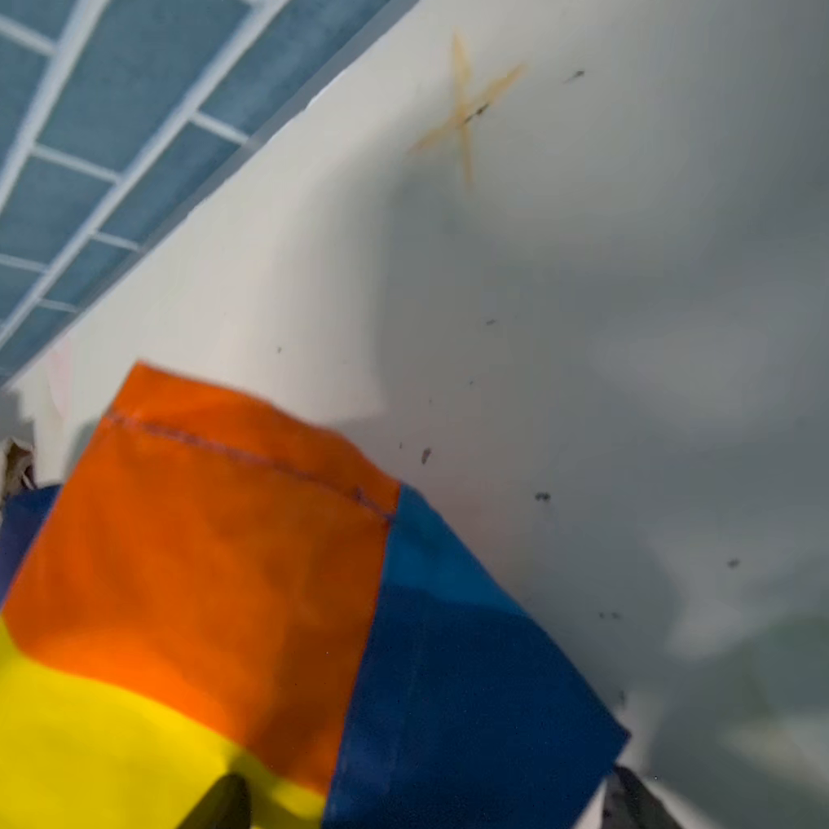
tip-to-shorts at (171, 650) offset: 0.036 m left, 0.028 m up and 0.003 m forward.
